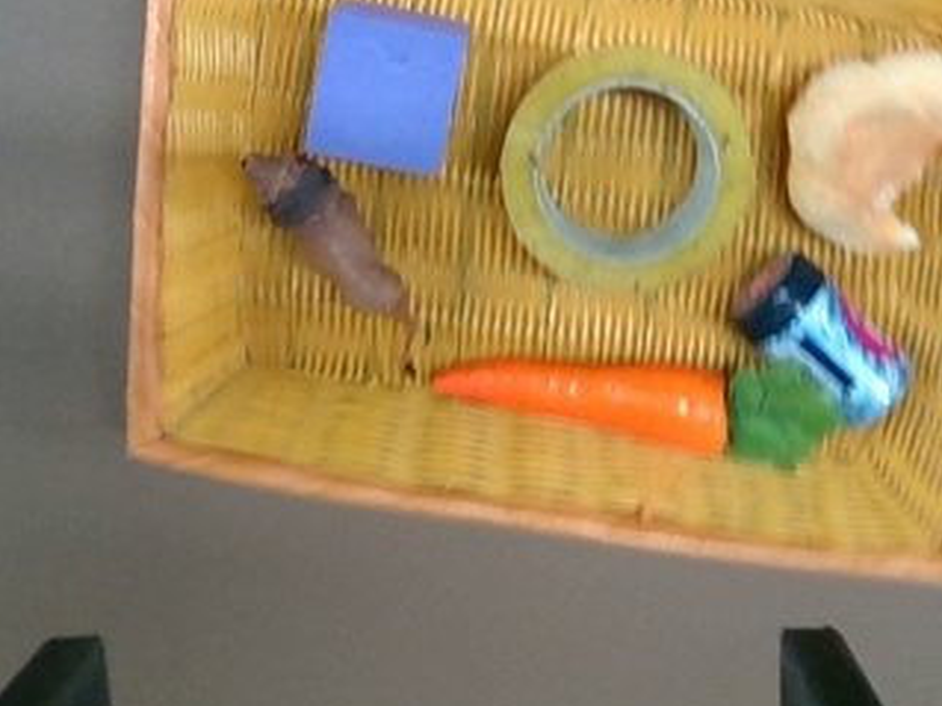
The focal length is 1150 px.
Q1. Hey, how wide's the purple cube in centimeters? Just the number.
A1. 5.8

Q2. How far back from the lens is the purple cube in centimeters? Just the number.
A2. 48.5

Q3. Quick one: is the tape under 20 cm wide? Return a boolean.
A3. True

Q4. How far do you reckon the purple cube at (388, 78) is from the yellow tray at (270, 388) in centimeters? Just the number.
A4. 16.8

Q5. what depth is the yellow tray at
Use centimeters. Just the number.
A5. 55.1

